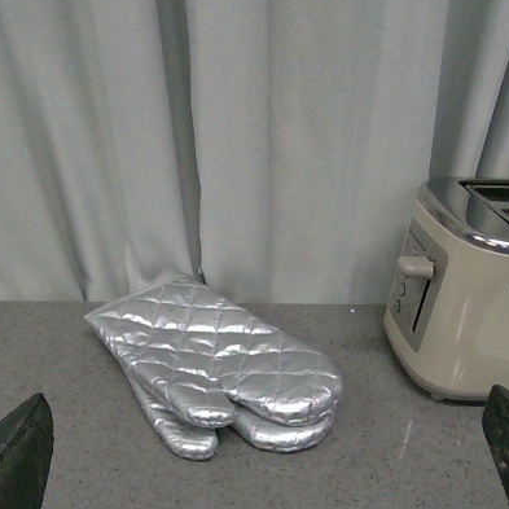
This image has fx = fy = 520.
[request] whats the distance to the toaster from the gripper fingers
Report lengths in centimeters. Roughly is fine.
[reply] Approx. 41 centimeters.
